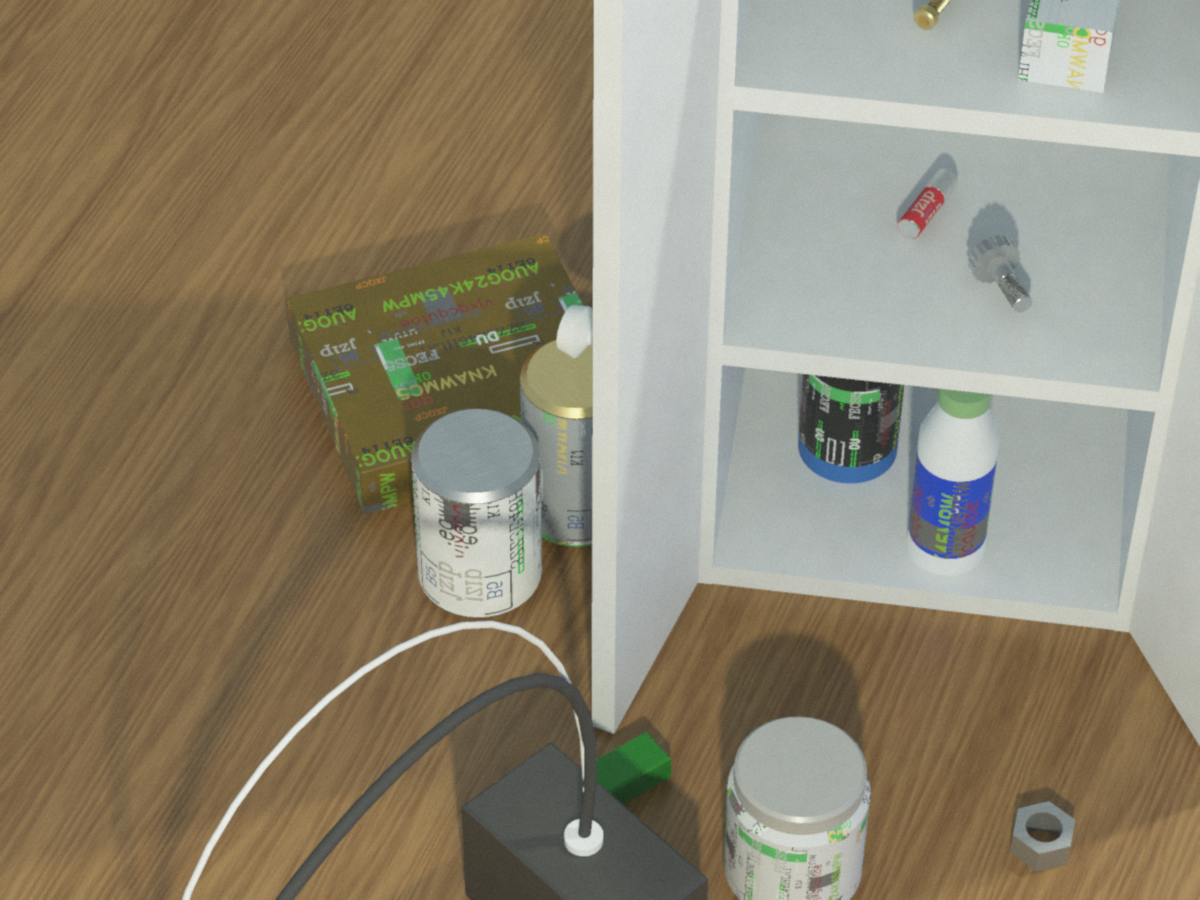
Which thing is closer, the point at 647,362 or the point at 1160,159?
the point at 647,362

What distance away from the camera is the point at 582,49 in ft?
7.438

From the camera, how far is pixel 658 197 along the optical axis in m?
1.606

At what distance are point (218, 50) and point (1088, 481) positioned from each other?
0.705m

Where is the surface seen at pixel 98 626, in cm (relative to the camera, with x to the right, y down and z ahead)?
(-29.7, 10.4, 191.0)

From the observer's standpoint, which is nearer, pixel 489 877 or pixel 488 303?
pixel 489 877

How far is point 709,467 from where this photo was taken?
1858 mm

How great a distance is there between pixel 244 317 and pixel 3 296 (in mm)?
159

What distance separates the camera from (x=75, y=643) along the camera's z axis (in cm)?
190.1

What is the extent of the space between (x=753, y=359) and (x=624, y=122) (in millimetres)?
302

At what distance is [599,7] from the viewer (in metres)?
1.466

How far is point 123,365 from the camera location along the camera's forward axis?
2056mm

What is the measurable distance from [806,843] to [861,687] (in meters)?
0.188

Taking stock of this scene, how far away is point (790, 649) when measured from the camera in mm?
1900

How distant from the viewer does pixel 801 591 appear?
1927 mm

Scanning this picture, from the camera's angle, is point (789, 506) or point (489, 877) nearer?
point (489, 877)

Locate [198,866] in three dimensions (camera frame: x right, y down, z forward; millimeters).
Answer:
(-182, 189, 1462)
